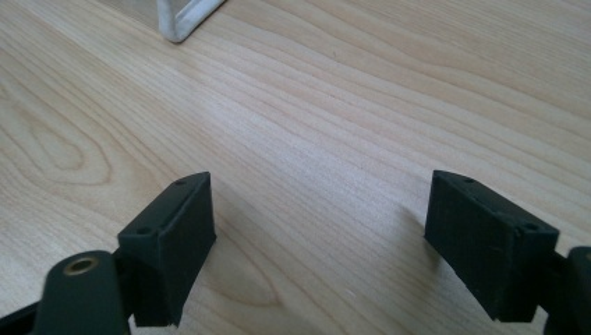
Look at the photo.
<question>Determine the distance from the point at (455, 263) to the pouch at (186, 17). No need to be exact.</question>
<answer>6 in</answer>
<question>Report the depth value at the pouch at (186, 17). No need to be exact.</question>
<answer>6 in</answer>
<question>Given the point at (294, 60) and the point at (428, 189), return the one closer to the camera.</question>
<answer>the point at (428, 189)</answer>
<question>Figure out whether the point at (233, 271) or the point at (305, 124) is nearer the camera.</question>
<answer>the point at (233, 271)</answer>
